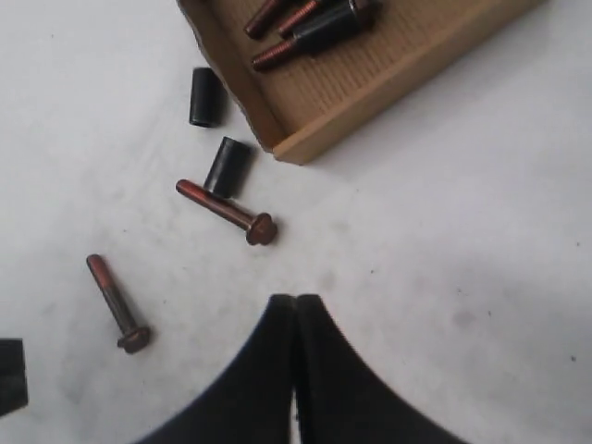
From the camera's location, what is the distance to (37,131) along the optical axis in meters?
0.346

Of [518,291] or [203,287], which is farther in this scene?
[203,287]

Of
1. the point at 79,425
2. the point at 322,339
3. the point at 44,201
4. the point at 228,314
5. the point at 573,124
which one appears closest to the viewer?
the point at 322,339

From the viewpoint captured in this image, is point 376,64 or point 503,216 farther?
point 376,64

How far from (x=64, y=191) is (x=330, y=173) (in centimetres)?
20.3

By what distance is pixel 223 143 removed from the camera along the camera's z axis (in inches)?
10.51

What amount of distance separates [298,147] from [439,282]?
98mm

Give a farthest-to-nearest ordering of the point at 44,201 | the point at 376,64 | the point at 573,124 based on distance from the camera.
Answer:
the point at 44,201 → the point at 376,64 → the point at 573,124

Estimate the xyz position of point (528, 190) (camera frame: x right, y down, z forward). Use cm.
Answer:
(11.0, -0.6, 21.6)

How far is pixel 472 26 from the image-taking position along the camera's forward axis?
0.199m

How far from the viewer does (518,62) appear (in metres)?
0.223

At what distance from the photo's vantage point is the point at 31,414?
0.324m

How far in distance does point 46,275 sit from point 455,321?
28.1cm

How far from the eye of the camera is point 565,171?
21.1cm

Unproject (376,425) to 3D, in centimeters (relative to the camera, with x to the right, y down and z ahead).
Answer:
(1.1, 3.1, 6.4)

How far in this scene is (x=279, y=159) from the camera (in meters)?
0.226

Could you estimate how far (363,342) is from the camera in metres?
0.239

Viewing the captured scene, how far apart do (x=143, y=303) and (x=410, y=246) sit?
176 mm

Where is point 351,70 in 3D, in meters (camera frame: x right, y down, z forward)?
(0.030, -0.073, 0.253)

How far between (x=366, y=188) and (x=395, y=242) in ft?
0.109

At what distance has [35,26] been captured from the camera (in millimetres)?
356

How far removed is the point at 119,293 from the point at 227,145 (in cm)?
12.6

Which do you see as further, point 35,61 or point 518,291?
point 35,61
